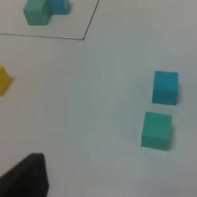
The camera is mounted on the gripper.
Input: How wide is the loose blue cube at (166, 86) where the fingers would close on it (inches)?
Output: 1.5 in.
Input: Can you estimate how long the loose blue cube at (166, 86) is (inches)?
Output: 2.2 in.
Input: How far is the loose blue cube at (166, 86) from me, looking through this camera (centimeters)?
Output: 40.5 cm.
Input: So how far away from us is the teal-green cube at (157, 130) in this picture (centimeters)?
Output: 35.9 cm.
